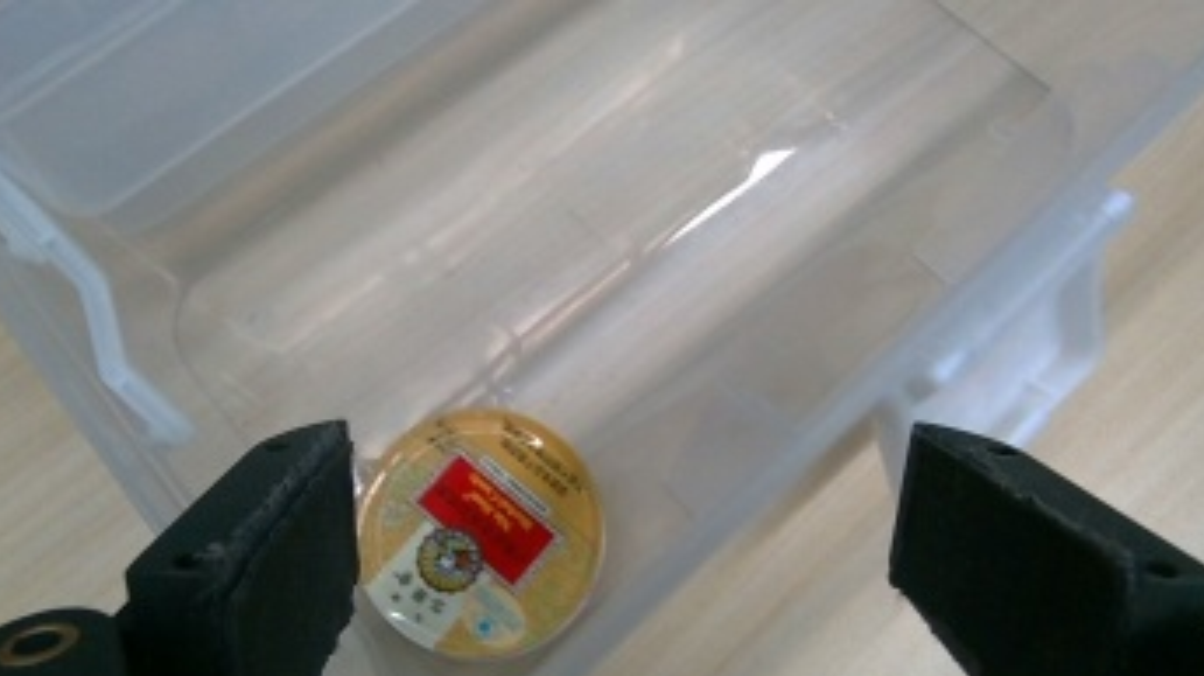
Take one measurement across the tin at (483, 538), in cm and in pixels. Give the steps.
Physical span ≈ 6.9 cm
Endpoints: (483, 411), (483, 660)
Apparent span = 660 − 411 = 249 px
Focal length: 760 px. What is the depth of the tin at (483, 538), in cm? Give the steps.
Depth = focal length × physical span / apparent span = 760 × 6.9 / 249 = 21.1 cm
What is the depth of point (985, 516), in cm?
8.3
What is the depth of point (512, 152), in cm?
27.7
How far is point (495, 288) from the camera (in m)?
0.261
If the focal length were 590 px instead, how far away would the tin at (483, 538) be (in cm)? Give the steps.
Depth = focal length × physical span / apparent span = 590 × 6.9 / 249 = 16.3 cm
